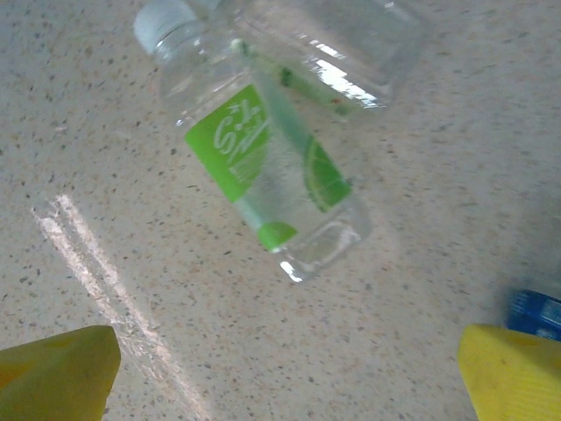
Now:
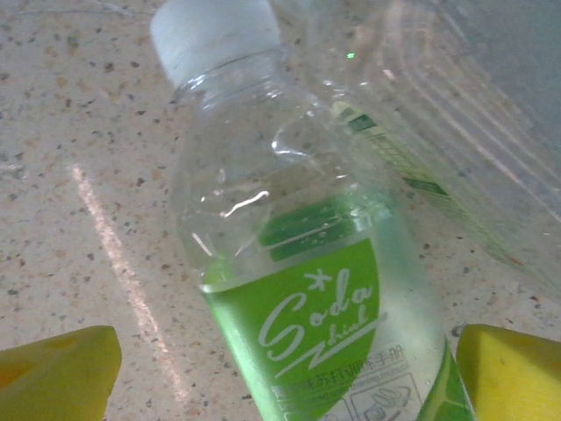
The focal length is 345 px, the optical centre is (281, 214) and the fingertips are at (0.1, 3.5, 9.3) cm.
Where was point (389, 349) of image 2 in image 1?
[277, 133]
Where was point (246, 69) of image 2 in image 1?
[180, 33]
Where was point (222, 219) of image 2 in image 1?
[184, 96]
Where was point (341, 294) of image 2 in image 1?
[246, 111]
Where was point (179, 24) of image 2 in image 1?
[147, 17]
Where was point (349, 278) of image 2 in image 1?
[248, 103]
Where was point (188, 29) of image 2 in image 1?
[152, 19]
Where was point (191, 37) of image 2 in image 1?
[153, 24]
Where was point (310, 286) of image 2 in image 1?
[231, 112]
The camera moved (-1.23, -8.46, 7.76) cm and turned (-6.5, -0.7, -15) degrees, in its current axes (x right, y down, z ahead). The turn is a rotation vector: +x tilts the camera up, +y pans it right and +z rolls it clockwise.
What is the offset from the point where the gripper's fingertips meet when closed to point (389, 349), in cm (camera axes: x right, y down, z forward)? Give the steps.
Same point in image 1: (277, 133)
Lens distortion: small
With the camera's turn undone = (277, 133) rotated by (6.5, 0.7, 15) degrees = (308, 93)
Disparity in y = 93 − 349 = -256 px
Pixels from centre = 93 − 214 = -121 px
Depth = (focal length × move down − pixels from centre × move ahead) ÷ disparity = (345 × (-8.46) − (-121) × 7.76) ÷ (-256) = (-2918.7 − (-938.96)) ÷ (-256) = -1979.74 ÷ (-256) = 7.7 cm
Right of the camera = (x − centre x) × depth ÷ focal length = (389 − 281) × 7.7 ÷ 345 = 2.4 cm
Down from the camera = (y − centre y) × depth ÷ focal length = (349 − 214) × 7.7 ÷ 345 = 3.0 cm
From the fingertips = (right, down, depth) − fingertips = (2.4, 3.0, 7.7) − (0.1, 3.5, 9.3) = (2.3, -0.5, -1.6) cm
Would closing now pinch that exact spot? maybe
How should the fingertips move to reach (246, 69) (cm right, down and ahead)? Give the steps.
Same point in image 1: (180, 33)
Lens distortion: small
With the camera's turn undone = (180, 33) rotated by (6.5, 0.7, 15) degrees = (236, -41)
Disparity in y = -41 − 69 = -110 px
Pixels from centre = -41 − 214 = -255 px
Depth = (focal length × move down − pixels from centre × move ahead) ÷ disparity = (345 × (-8.46) − (-255) × 7.76) ÷ (-110) = (-2918.7 − (-1978.8)) ÷ (-110) = -939.9 ÷ (-110) = 8.5 cm
Right of the camera = (x − centre x) × depth ÷ focal length = (246 − 281) × 8.5 ÷ 345 = -0.9 cm
Down from the camera = (y − centre y) × depth ÷ focal length = (69 − 214) × 8.5 ÷ 345 = -3.6 cm
From the fingertips = (right, down, depth) − fingertips = (-0.9, -3.6, 8.5) − (0.1, 3.5, 9.3) = (-1.0, -7.1, -0.8) cm
Would closing now pinch that exact spot? no
